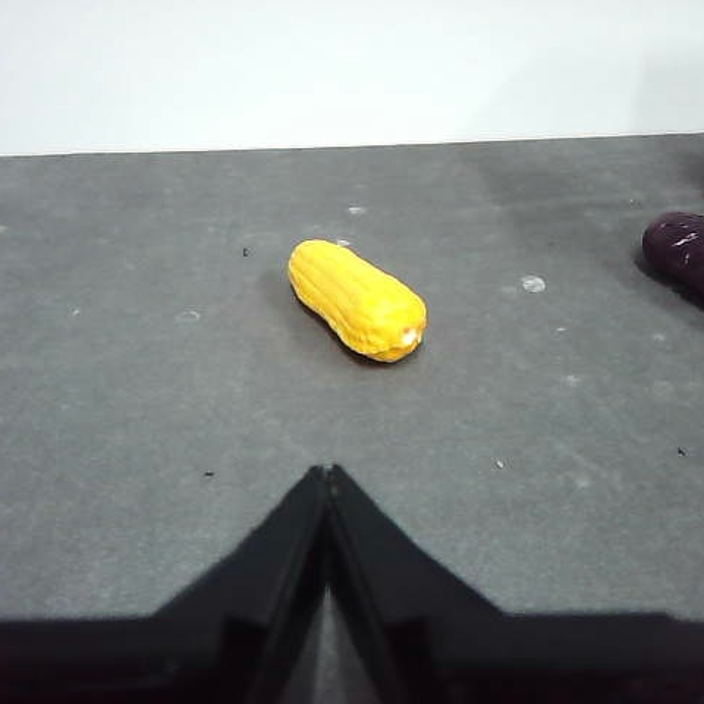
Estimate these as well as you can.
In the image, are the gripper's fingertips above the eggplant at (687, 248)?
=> No.
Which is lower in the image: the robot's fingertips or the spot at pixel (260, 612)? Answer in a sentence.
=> The spot at pixel (260, 612) is lower in the image.
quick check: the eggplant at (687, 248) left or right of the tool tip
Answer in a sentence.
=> In the photo, the eggplant at (687, 248) is found to the right of the gripper.
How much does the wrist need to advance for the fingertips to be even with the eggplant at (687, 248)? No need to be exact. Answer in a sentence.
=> The eggplant at (687, 248) lies ahead of the gripper tips, along the gripper axis, by 31 centimetres.
